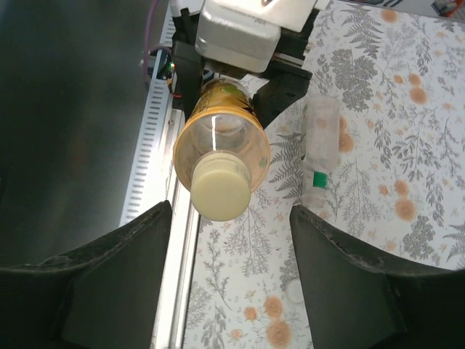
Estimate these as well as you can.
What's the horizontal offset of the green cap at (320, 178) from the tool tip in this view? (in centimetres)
Right: 14.6 centimetres

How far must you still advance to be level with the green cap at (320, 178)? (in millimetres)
Roughly 223 millimetres

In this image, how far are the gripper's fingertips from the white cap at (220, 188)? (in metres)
Roughly 0.018 metres

